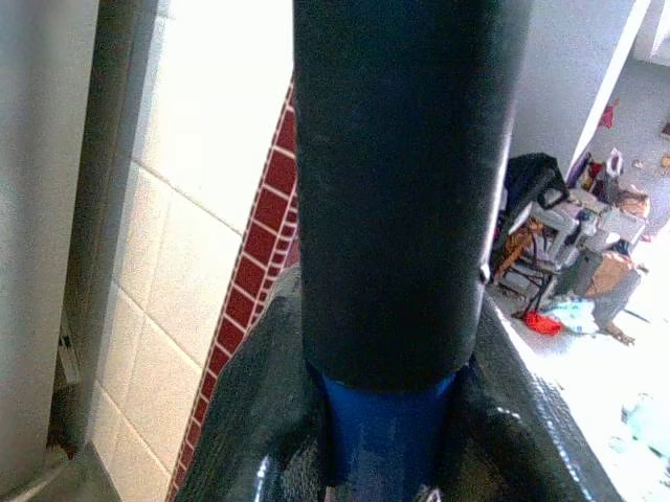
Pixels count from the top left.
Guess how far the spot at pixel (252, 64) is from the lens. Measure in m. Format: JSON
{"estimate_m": 0.562}
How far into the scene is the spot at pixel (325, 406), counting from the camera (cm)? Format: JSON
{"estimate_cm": 6.0}
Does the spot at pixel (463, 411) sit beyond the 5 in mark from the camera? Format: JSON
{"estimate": false}
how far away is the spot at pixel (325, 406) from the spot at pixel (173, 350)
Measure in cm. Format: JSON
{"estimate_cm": 73.4}
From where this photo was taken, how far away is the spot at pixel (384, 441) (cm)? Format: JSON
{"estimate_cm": 6.2}
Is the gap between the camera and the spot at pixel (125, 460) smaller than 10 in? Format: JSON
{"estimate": false}
